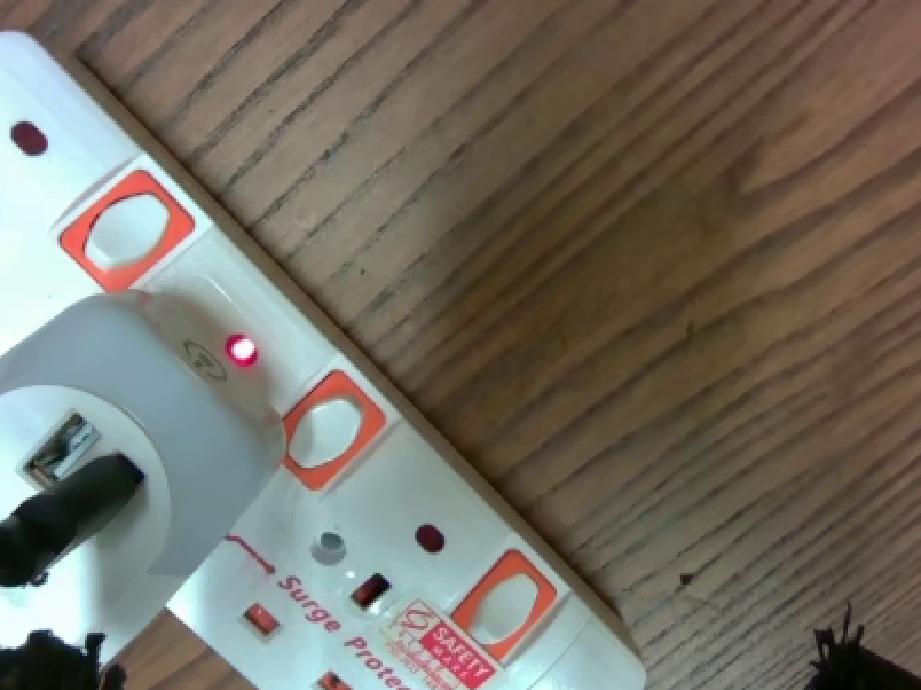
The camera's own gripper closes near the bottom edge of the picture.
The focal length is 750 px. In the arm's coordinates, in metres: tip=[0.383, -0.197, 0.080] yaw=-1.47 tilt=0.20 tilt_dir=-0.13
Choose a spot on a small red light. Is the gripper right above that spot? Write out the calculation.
Small red light: pixel (243, 354)
Spot straight below the gripper: (445, 502)
Error right in the image ~ -0.040 m
Error up in the image ~ 0.032 m
Image right, in the arm's axes = (cos(yaw), sin(yaw)) = (cos(-1.47), sin(-1.47)) = (0.101, -0.995)
Image up, in the arm's axes = (-sin(yaw), cos(yaw)) = (0.995, 0.101)
Move = error right * image right + error up * image up = -0.040 * (0.101, -0.995) + 0.032 * (0.995, 0.101) = (0.028, 0.043) m
Goal = tip + move = (0.383, -0.197) + (0.028, 0.043) = (0.411, -0.154) m
Distance to move = sqrt(0.028**2 + 0.043**2) = 0.051 m
Lined up (within 0.02 m)? 0.051 >= 0.02, so no
